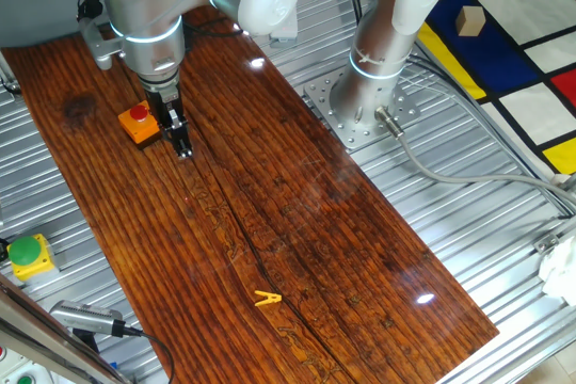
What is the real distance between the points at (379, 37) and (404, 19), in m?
0.073
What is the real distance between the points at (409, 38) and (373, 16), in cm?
8.5
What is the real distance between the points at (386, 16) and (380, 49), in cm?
8.1
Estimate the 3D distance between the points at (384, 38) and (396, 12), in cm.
7.7
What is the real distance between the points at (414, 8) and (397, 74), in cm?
20.1
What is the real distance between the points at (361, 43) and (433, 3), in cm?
16.3
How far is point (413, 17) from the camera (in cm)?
92.2
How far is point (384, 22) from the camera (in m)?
0.953
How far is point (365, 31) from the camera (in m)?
1.007
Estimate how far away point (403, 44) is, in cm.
99.2
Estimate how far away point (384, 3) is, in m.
0.920
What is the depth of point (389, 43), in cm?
98.6
